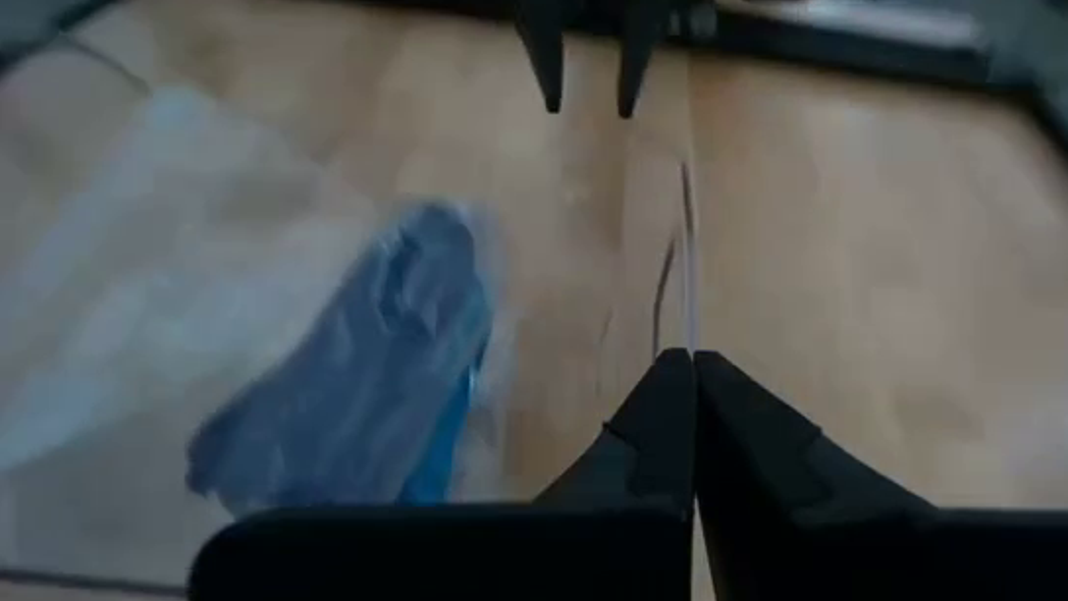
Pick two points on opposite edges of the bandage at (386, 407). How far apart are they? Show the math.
Actual size ≈ 6.5 cm
Opposite edges: (308, 334), (452, 469)
Size in the image = √((452 − 308)² + (469 − 334)²) = 197 px
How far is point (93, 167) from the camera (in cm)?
32.8
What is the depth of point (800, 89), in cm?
51.4
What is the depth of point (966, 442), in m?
0.287
